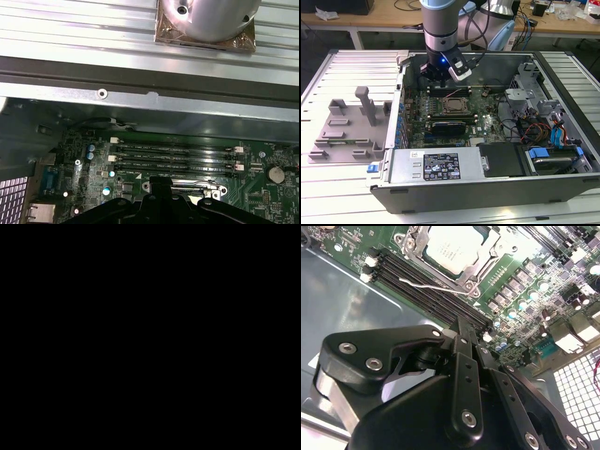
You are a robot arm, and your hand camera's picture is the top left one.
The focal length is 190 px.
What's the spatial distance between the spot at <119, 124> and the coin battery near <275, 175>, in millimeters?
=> 204 mm.
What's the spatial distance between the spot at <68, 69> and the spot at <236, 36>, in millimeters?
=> 290 mm.
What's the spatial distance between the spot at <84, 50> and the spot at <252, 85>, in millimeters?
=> 242 mm.
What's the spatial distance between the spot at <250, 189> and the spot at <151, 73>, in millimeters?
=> 221 mm.
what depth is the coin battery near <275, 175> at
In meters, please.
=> 0.229 m.
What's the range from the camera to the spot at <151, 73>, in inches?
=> 3.5 in.
